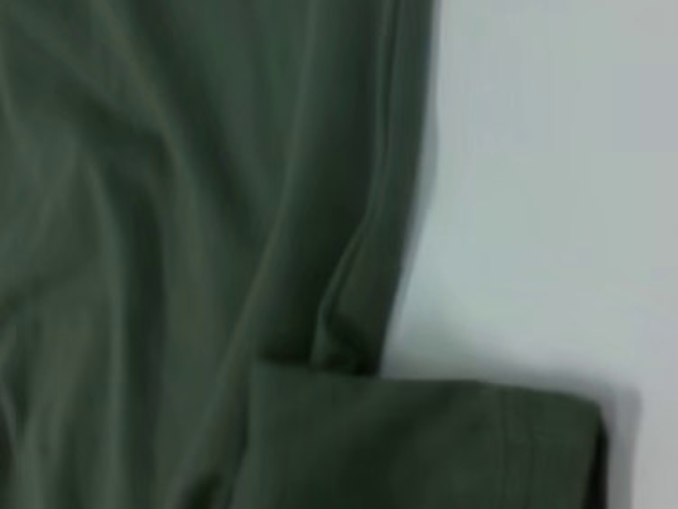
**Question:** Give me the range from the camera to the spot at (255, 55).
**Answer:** 304 mm

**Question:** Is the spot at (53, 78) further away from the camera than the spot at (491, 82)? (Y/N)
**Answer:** Y

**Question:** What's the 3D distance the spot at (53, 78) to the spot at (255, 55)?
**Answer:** 101 mm

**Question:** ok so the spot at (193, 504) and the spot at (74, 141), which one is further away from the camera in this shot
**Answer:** the spot at (74, 141)

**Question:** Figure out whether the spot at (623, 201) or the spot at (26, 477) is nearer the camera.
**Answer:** the spot at (623, 201)

